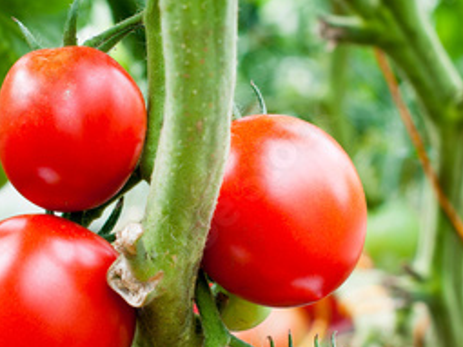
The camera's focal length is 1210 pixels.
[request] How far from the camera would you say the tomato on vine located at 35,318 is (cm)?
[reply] 36.5
